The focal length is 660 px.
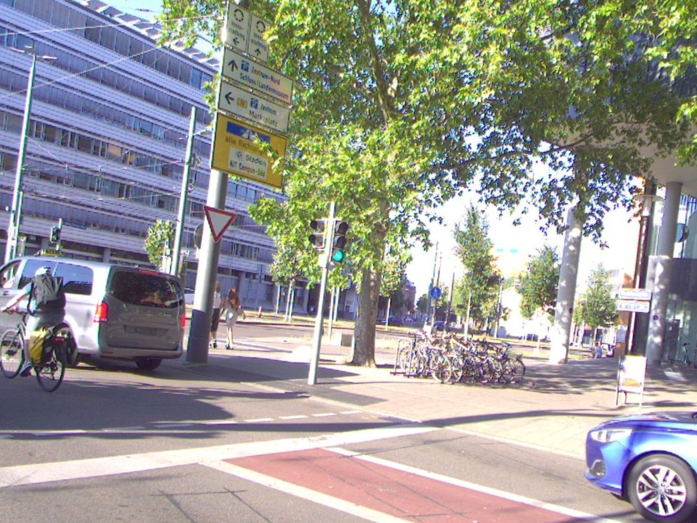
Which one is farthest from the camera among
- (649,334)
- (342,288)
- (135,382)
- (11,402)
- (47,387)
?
(649,334)

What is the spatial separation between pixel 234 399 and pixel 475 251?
28.5 m

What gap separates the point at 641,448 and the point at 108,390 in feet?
25.2

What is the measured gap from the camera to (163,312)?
1213cm

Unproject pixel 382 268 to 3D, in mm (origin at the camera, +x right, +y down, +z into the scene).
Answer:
(819, 168, 15653)

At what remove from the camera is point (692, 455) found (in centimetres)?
568

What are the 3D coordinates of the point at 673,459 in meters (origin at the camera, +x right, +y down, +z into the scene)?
(3.06, 1.78, 5.82)

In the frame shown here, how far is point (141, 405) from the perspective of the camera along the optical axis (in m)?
9.19

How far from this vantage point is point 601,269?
5214 centimetres

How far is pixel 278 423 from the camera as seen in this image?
892 centimetres

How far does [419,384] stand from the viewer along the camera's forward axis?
14637 millimetres

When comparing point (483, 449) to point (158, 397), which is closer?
point (483, 449)

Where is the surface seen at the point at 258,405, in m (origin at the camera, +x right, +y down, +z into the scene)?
(-1.41, 2.21, 10.47)

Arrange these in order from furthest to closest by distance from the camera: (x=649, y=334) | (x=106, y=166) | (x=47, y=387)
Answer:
1. (x=106, y=166)
2. (x=649, y=334)
3. (x=47, y=387)

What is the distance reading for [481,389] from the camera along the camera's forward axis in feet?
50.2

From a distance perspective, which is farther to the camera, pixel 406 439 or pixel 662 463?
pixel 406 439

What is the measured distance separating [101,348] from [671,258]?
30.9m

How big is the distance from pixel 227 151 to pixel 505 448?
30.4ft

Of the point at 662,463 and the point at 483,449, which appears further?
the point at 483,449

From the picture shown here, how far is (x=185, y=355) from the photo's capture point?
12548mm

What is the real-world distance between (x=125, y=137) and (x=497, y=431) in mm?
64447

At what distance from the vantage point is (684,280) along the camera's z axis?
3722 cm

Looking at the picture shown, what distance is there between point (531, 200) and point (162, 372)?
1031cm
